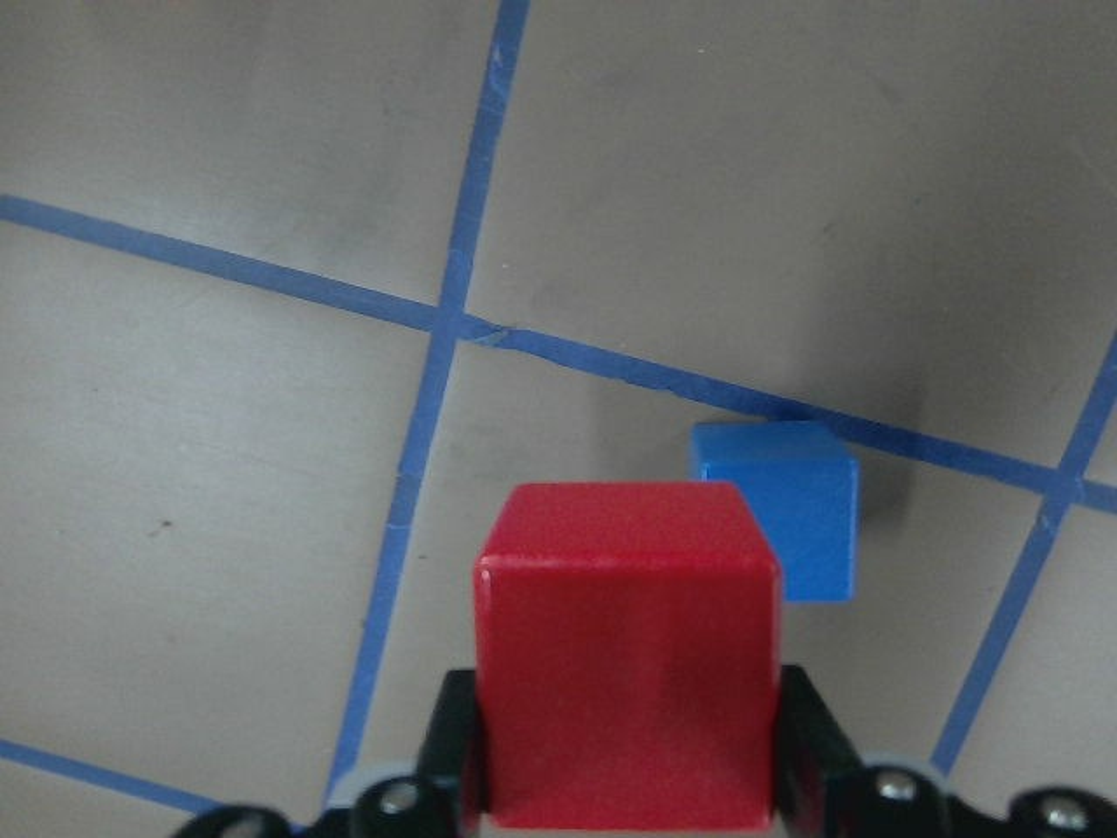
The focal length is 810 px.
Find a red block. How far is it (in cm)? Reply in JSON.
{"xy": [630, 594], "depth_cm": 13.2}
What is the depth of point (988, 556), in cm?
30.9
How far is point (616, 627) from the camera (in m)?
0.133
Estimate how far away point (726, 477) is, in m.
0.257
